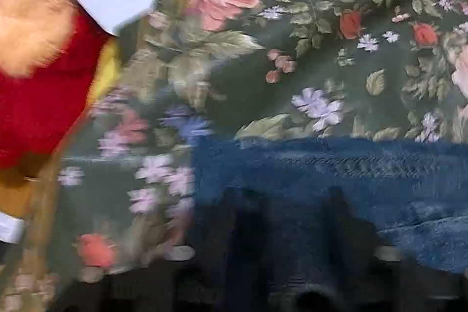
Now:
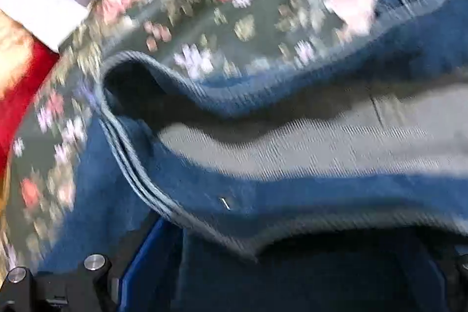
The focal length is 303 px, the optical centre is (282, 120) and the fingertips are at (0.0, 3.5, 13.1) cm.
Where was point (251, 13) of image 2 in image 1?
[382, 68]
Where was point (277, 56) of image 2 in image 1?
[407, 129]
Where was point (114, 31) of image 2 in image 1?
[224, 46]
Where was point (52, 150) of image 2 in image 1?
[127, 198]
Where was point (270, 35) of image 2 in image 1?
[400, 98]
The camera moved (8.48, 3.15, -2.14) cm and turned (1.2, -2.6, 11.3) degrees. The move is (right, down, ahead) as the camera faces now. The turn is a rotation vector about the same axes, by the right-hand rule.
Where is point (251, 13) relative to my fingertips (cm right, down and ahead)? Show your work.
In image 1: (382, 68)
Lens distortion: small
Without the rotation = (382, 68) rotated by (-1.2, 2.6, -11.3) degrees = (385, 54)
Disparity in x = 385 - 251 = 134 px
Pixels from centre = 385 - 282 = 103 px
Depth = (focal length · move right - pixels from centre · move ahead) / disparity = (303 · 8.48 - 103 · (-2.14)) / 134 = (2569.44 - (-220.42)) / 134 = 2789.86 / 134 = 20.8 cm
Right of the camera ≈ -2.2 cm
Down from the camera ≈ -7.7 cm
From the fingertips = (right, down, depth) - fingertips = (-2.2, -7.7, 20.8) - (0.0, 3.5, 13.1) = (-2.2, -11.2, 7.7) cm
If I closed now, would that point be between the fingertips? no
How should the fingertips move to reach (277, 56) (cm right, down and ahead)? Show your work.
In image 1: (407, 129)
Lens distortion: small
Without the rotation = (407, 129) rotated by (-1.2, 2.6, -11.3) degrees = (423, 109)
Disparity in x = 423 - 277 = 146 px
Pixels from centre = 423 - 282 = 141 px
Depth = (focal length · move right - pixels from centre · move ahead) / disparity = (303 · 8.48 - 141 · (-2.14)) / 146 = (2569.44 - (-301.74)) / 146 = 2871.18 / 146 = 19.7 cm
Right of the camera = (x - centre x) · depth / focal length = (277 - 282) · 19.7 / 303 = -0.3 cm
Down from the camera = (y - centre y) · depth / focal length = (56 - 120) · 19.7 / 303 = -4.2 cm
From the fingertips = (right, down, depth) - fingertips = (-0.3, -4.2, 19.7) - (0.0, 3.5, 13.1) = (-0.3, -7.7, 6.6) cm
If I closed now, would that point be between the fingertips? no
